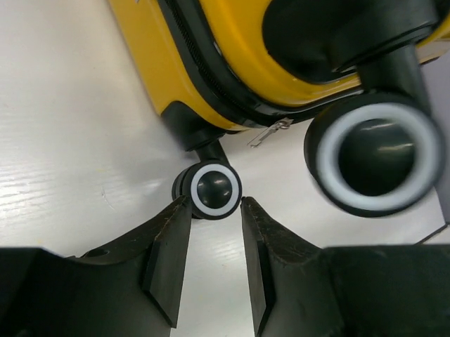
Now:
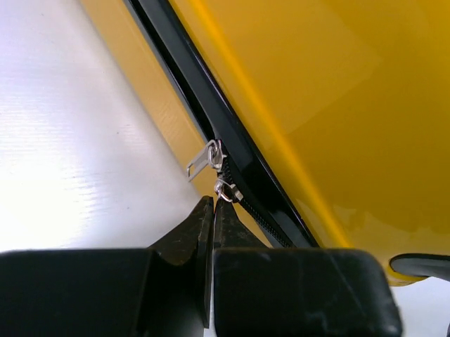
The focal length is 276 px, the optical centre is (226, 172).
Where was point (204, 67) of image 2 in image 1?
out of view
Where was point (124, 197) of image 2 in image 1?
[99, 122]
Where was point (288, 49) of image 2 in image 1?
out of view
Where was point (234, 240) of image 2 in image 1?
on the gripper
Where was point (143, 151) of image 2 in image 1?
[117, 83]
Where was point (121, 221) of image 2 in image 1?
[97, 143]
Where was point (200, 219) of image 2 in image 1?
on the gripper
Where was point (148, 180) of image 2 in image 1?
[122, 109]
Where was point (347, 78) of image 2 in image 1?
out of view
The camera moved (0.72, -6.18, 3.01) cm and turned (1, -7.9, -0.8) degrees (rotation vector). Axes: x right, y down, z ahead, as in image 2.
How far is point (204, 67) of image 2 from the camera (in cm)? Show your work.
Same point in image 1: out of view, so can't triangulate
Estimated depth ~ 11.5 cm
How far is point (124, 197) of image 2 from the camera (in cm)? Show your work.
Same point in image 1: (99, 122)
Lens distortion: small
Corrected for the turn = (99, 122) rotated by (-1, 7.9, 0.8) degrees = (144, 128)
Parallax in y = 128 - 197 = -69 px
Pixels from centre = 128 - 172 = -44 px
Depth = (focal length * move down - pixels from centre * move ahead) / parallax = (276 * (-6.18) - (-44) * 3.01) / (-69) = (-1705.68 - (-132.44)) / (-69) = -1573.24 / (-69) = 22.8 cm
